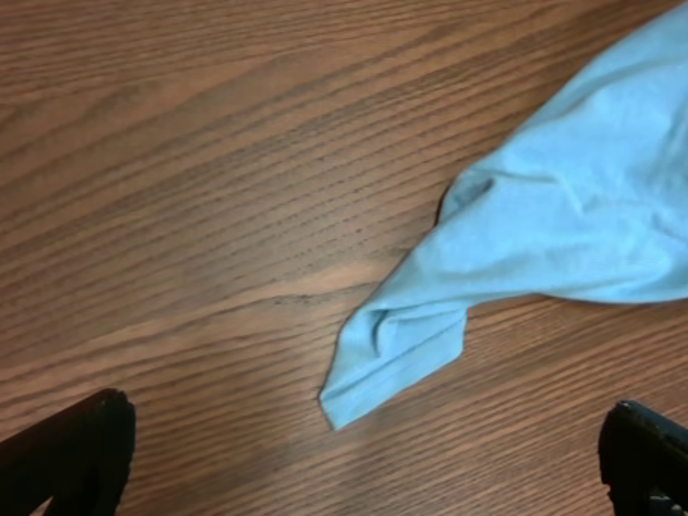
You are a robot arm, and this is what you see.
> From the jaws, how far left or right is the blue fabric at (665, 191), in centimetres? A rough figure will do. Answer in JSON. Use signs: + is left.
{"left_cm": -17}
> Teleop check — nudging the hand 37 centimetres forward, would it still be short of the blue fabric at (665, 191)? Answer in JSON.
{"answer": false}
